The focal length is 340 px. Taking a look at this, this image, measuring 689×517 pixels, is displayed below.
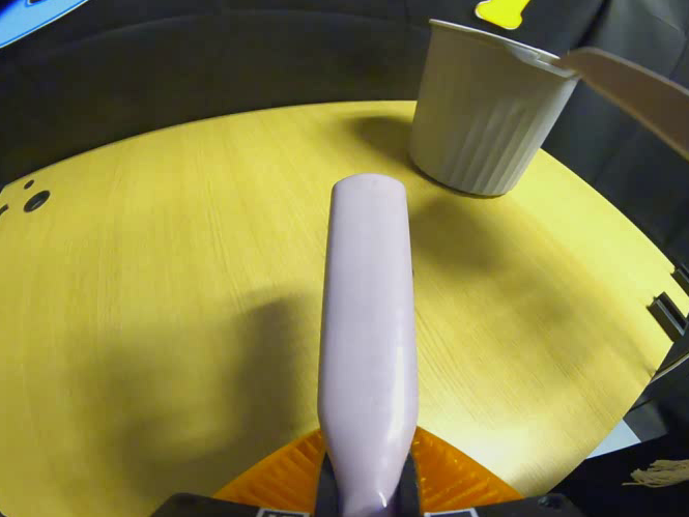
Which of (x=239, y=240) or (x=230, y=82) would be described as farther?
(x=230, y=82)

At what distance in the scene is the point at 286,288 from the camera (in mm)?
268

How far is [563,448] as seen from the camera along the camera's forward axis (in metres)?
0.177

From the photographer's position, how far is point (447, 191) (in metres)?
0.388

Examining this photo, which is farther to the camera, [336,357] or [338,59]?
[338,59]

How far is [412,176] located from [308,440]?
1.203 feet

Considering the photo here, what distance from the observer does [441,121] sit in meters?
0.347

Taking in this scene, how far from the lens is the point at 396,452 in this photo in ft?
0.297

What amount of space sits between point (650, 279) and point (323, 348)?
49.1 cm

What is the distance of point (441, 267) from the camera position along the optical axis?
0.298 m

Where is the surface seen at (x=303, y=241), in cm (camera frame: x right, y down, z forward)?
(-3.9, -1.8, 30.6)

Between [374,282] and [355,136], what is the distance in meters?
0.409

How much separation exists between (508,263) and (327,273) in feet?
0.812

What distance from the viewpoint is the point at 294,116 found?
0.509m

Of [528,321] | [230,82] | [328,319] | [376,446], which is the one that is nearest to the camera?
[376,446]

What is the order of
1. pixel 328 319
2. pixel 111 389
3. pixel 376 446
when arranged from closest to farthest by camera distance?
pixel 376 446, pixel 328 319, pixel 111 389

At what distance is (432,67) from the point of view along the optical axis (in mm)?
316

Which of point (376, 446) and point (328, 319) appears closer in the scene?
point (376, 446)

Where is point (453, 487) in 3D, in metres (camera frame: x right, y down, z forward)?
(0.033, 0.083, 0.078)

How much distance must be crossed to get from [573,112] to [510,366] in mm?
703

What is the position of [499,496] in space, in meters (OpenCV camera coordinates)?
(0.046, 0.083, 0.068)

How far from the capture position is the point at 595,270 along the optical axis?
0.319 metres

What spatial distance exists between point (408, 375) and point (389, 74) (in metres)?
0.668
